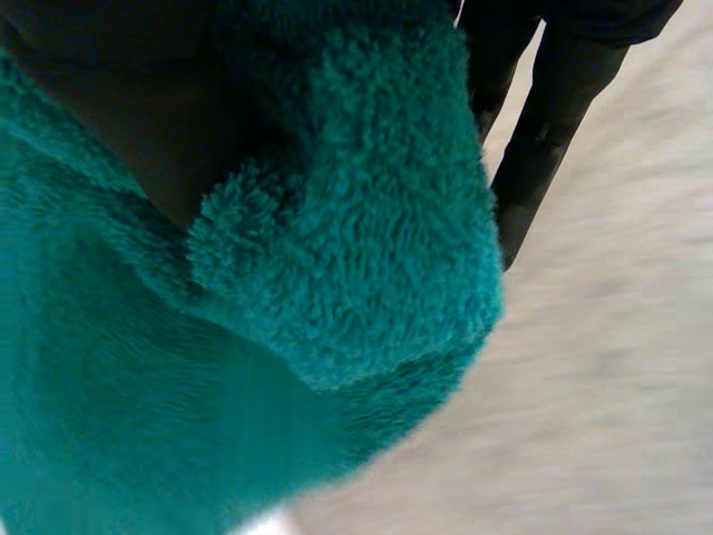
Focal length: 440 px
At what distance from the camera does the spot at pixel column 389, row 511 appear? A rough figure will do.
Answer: about 19 in
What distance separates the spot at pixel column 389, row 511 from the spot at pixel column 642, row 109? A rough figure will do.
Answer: about 23 in
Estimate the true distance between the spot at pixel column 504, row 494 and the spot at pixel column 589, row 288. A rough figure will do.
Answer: about 10 in
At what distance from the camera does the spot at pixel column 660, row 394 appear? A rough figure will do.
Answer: about 18 in
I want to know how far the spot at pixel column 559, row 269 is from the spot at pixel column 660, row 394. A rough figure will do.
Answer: about 6 in
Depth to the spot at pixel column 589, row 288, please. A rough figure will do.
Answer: about 20 in
